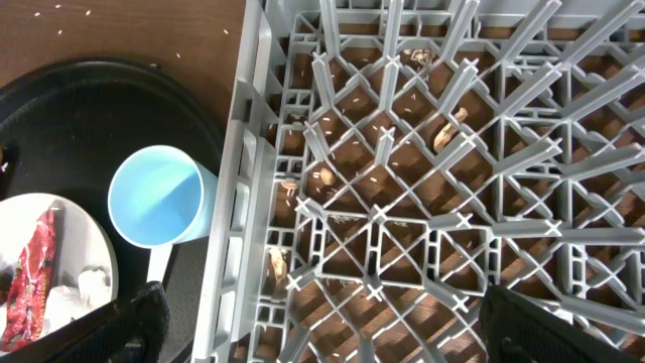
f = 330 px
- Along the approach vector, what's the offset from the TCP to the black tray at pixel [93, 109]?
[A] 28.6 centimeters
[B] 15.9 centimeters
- [A]
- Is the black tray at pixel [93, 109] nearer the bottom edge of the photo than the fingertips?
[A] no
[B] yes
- [A]
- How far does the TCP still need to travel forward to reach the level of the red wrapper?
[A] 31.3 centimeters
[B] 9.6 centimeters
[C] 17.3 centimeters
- [C]
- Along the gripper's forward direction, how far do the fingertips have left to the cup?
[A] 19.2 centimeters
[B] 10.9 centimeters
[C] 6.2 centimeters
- [A]
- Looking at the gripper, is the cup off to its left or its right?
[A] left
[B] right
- [A]
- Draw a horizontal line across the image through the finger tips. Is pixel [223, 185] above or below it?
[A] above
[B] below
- [A]
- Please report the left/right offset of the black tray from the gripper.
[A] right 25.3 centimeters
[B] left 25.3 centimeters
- [B]
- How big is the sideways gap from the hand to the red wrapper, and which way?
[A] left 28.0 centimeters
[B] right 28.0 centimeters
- [A]
